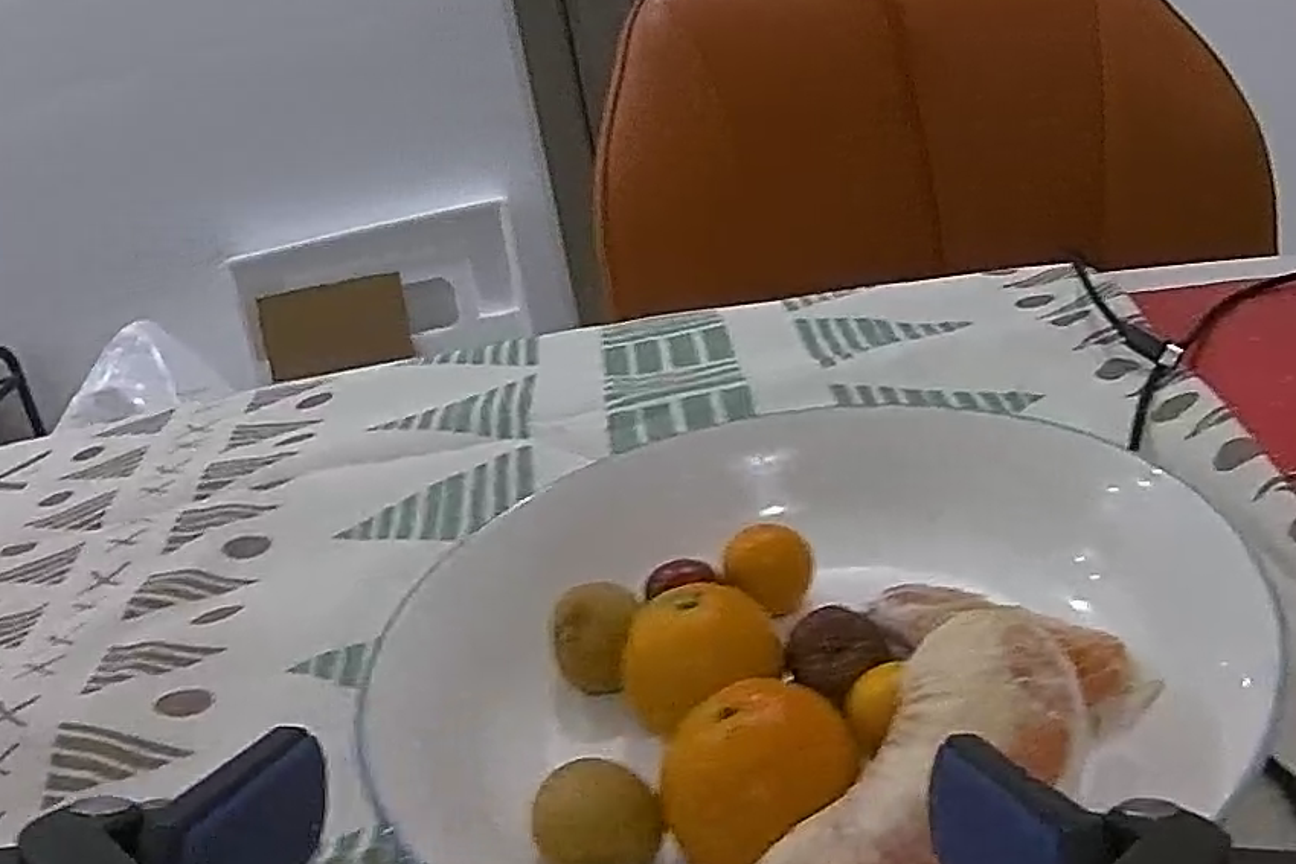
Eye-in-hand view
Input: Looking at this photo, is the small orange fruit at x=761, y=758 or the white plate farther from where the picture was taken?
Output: The white plate
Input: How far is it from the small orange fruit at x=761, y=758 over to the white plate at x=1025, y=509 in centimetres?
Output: 12.0 centimeters
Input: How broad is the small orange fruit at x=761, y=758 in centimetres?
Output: 4.0 centimeters
